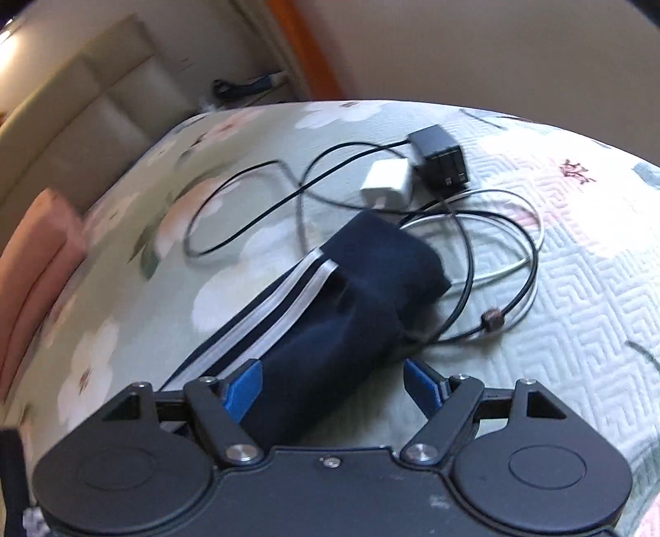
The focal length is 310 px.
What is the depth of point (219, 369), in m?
0.218
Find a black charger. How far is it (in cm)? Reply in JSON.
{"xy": [439, 155], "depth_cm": 23.3}
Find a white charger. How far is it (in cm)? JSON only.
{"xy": [388, 184], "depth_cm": 25.9}
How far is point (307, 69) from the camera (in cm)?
106.2
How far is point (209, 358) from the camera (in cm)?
22.7
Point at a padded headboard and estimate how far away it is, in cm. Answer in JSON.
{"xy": [103, 111], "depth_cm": 80.3}
